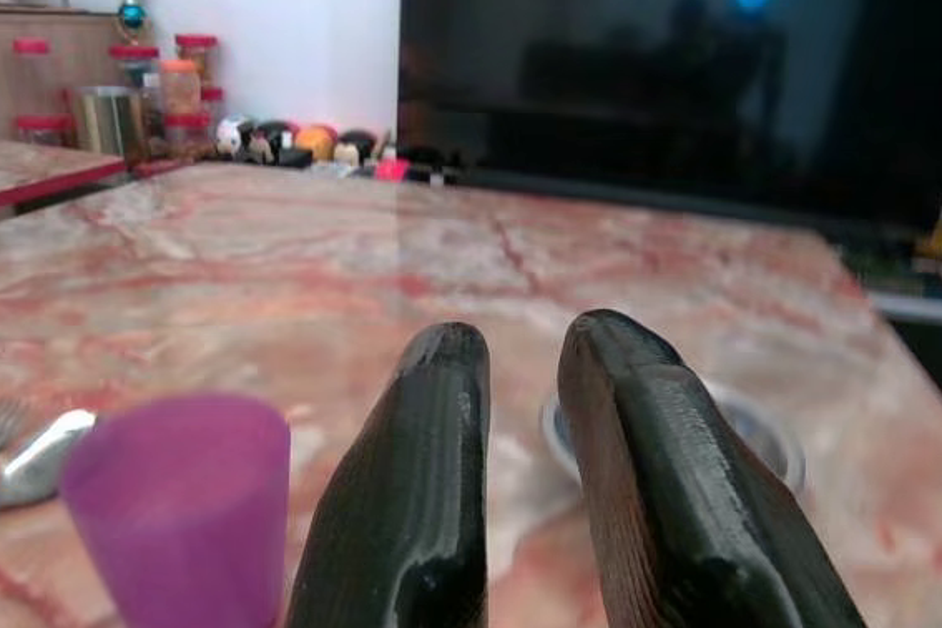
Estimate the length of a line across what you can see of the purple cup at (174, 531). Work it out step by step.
Physical size ≈ 6.7 cm
Edge pixels: (78, 531), (284, 531)
Size in pixels = 284 - 78 = 206 px
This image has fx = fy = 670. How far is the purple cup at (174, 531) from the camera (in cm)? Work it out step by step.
Distance from the camera = focal length · physical size / size in pixels = 670 · 6.7 / 206 = 21.8 cm
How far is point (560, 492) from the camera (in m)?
0.351
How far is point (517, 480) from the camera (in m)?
0.358
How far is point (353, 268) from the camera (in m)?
0.633
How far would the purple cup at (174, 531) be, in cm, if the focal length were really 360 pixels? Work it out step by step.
Distance from the camera = focal length · physical size / size in pixels = 360 · 6.7 / 206 = 11.7 cm
